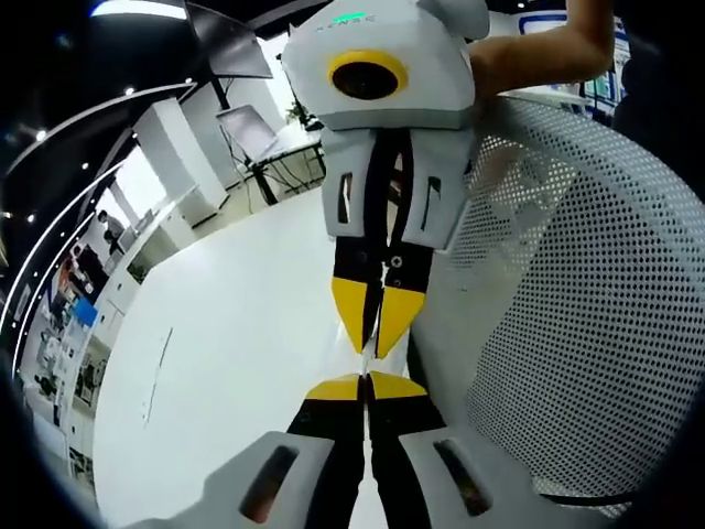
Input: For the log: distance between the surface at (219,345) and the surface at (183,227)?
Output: I'd say 339.6 cm.
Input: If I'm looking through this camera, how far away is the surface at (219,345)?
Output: I'd say 37.6 cm.
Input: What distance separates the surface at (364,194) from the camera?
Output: Somewhere near 10.7 cm.
